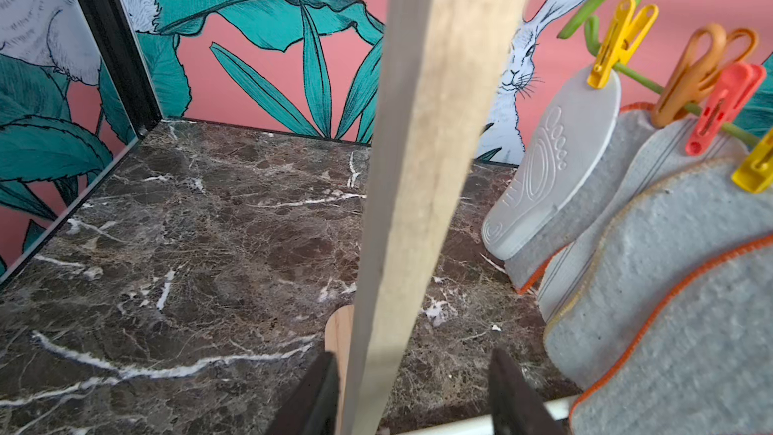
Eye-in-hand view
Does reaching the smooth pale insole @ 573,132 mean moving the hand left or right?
It's right for the smooth pale insole @ 573,132.

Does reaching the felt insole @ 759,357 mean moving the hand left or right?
It's right for the felt insole @ 759,357.

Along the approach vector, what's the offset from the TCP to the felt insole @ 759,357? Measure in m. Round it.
0.05 meters more.

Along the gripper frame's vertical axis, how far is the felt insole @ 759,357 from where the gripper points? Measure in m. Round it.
It's 0.06 meters down.

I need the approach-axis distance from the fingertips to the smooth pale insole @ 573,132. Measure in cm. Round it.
16 centimeters forward.

